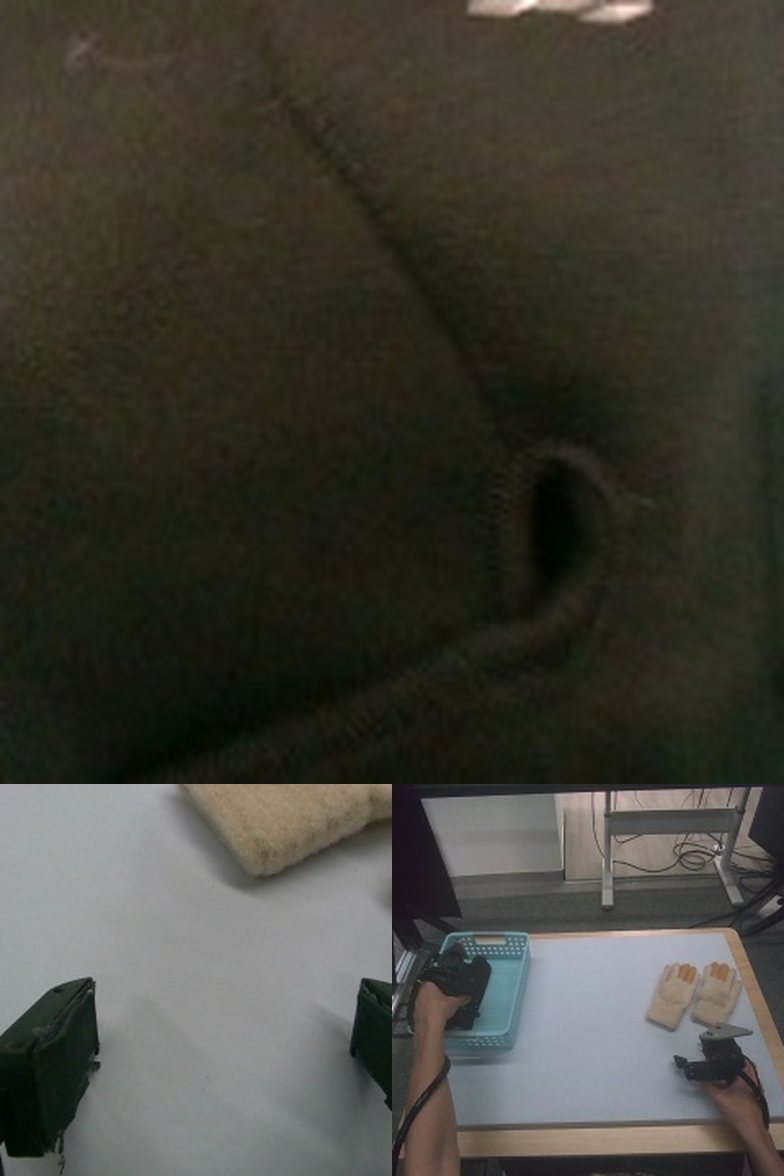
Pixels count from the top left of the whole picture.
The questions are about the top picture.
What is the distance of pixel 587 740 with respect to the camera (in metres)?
0.094

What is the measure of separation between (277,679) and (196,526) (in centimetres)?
1.5

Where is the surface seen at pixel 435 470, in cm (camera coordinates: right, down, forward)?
(0.3, 0.7, 9.2)

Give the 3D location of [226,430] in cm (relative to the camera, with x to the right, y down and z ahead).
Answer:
(-1.4, 0.3, 9.3)

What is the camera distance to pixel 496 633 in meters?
0.092

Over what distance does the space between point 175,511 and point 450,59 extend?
0.045 m

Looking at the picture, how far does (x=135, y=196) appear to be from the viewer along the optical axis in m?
0.090

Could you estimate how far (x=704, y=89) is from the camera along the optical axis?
0.313 feet

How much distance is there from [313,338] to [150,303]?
0.046ft

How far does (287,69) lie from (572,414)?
0.122 feet

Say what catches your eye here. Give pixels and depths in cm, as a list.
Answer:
- black glove (369, 358): 9.1 cm

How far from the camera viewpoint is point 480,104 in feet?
0.297

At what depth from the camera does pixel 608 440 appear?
3.69 inches

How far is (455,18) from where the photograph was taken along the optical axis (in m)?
0.091

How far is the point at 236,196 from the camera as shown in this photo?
0.292ft
